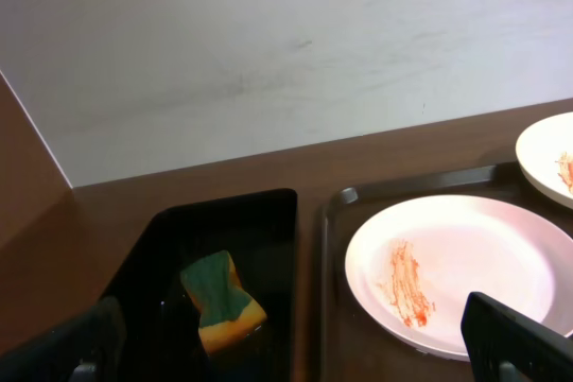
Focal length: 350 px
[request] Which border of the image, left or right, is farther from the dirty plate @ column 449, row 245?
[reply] Left.
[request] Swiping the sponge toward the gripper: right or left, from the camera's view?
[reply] Right.
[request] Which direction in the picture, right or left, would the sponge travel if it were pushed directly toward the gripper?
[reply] Right.
